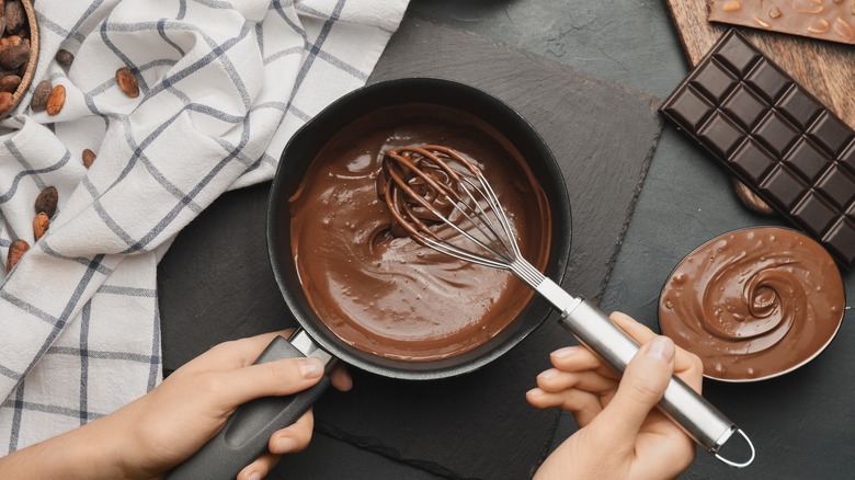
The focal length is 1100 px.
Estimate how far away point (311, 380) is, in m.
0.541
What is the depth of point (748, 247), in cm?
61.0
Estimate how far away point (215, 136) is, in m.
0.609
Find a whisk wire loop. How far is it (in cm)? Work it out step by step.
Location: (460, 201)
Opposite edges: (386, 152), (540, 282)
Apparent size = √((540 − 386)² + (282 − 152)²) = 202 px
True size ≈ 10.8 cm
Distance = focal length × true size / apparent size = 1100 × 10.8 / 202 = 58.8 cm
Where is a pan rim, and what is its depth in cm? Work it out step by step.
Location: (424, 92)
Opposite edges: (391, 377), (448, 81)
Apparent size = √((448 − 391)² + (377 − 81)²) = 301 px
True size ≈ 15.5 cm
Distance = focal length × true size / apparent size = 1100 × 15.5 / 301 = 56.6 cm
